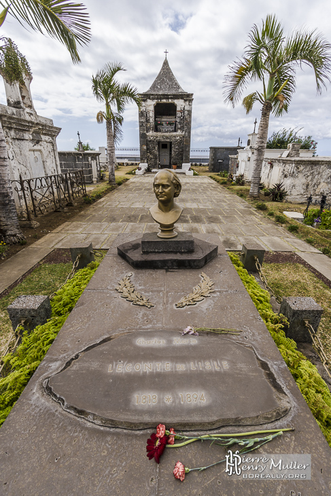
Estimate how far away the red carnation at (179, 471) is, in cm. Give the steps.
Edge pixels: (179, 460), (179, 479)
Actual size ≈ 10.6 cm
Size in the image = 479 − 460 = 19 px
Focal length ≈ 240 px
Depth = focal length × actual size ÷ size in the image = 240 × 10.6 ÷ 19 = 133.9 cm
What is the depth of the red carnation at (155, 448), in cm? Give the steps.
Edge pixels: (165, 435), (157, 463)
Actual size ≈ 17.9 cm
Size in the image = √((165 − 157)² + (463 − 435)²) = 29 px
Depth = focal length × actual size ÷ size in the image = 240 × 17.9 ÷ 29 = 148.1 cm
